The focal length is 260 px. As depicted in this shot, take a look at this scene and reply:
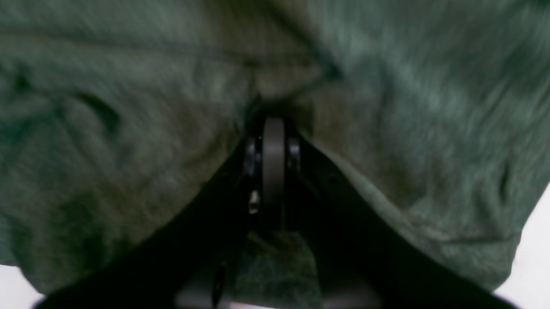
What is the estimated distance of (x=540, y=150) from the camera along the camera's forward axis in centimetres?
10.6

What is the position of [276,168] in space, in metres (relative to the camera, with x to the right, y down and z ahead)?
(0.001, 0.005, 0.089)

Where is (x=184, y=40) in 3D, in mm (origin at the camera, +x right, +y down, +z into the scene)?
(-35, -43, 100)

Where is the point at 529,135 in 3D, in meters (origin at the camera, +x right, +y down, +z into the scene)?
(0.104, -0.008, 0.104)

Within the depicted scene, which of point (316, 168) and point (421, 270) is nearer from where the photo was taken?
point (421, 270)

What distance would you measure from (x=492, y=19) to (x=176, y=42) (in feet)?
0.38

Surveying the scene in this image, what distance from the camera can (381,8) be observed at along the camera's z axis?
0.09 m

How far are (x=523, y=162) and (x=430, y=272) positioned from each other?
9.6cm

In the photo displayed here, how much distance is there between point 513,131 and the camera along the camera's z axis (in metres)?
0.10

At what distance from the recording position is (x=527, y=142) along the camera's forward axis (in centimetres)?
10.5

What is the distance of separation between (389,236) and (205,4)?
0.10 metres

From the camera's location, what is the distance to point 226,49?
3.95 inches

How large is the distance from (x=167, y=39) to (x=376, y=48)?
7.8cm

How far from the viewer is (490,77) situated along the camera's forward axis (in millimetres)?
96

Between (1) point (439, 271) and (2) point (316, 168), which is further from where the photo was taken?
(2) point (316, 168)

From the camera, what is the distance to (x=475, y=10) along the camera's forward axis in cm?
8.9

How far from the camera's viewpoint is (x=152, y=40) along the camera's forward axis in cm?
9.9

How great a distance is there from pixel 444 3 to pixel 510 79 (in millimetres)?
41

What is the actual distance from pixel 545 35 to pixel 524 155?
0.05 metres

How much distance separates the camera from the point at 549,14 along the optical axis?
8.9 cm
